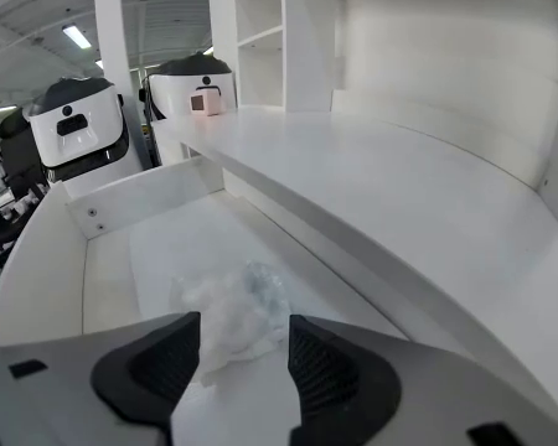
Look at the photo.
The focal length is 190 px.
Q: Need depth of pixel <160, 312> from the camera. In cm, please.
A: 15.2 cm
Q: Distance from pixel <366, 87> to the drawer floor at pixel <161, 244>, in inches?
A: 30.4 in
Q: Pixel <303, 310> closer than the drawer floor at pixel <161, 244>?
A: yes
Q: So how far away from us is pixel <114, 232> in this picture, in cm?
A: 24.7 cm
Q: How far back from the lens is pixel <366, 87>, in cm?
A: 55.9 cm
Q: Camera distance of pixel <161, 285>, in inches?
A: 7.0 in
